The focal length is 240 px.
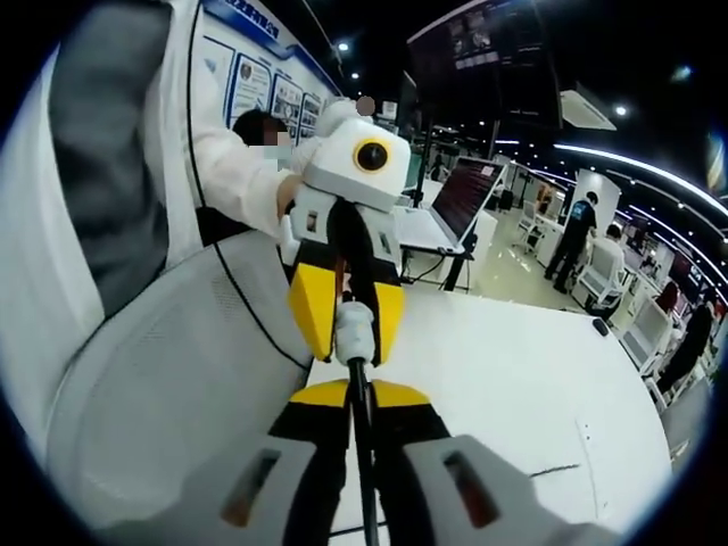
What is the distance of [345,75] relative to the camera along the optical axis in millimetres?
3611

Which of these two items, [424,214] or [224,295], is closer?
[224,295]

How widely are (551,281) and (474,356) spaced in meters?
3.73

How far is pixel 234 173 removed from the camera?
0.802 feet

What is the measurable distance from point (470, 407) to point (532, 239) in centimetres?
477.5

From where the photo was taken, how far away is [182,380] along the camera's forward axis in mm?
179

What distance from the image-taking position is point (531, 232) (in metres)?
3.74

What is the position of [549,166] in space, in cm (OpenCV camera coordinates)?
(470.3, -273.1, 422.9)

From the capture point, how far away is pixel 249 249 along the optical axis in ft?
0.99

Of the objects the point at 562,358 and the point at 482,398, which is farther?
the point at 562,358

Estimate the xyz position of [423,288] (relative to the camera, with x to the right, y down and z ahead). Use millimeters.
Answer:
(171, 38, 666)

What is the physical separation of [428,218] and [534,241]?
4.39m

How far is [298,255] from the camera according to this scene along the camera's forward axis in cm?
13.1

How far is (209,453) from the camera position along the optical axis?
175mm

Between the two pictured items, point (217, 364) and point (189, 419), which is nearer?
point (189, 419)

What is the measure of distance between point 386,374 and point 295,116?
352.2 centimetres

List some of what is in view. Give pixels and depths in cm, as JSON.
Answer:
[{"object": "gland", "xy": [354, 323], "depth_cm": 11.2}]

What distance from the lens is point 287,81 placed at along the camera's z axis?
7.168ft
